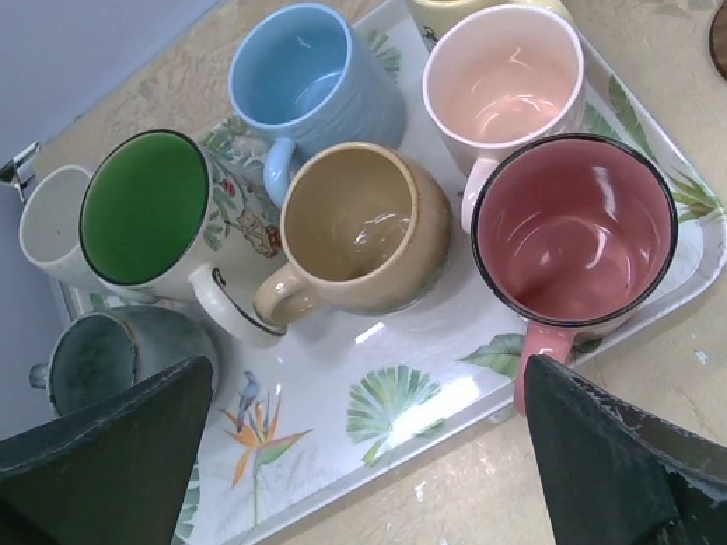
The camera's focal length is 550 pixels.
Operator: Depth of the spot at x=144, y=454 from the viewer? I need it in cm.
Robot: 10.9 cm
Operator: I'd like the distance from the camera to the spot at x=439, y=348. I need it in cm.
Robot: 36.2 cm
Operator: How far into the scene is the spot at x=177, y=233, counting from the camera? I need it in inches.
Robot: 15.4 in
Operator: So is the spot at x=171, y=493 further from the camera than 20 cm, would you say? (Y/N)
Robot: N
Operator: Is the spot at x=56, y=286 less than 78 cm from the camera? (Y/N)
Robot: Y
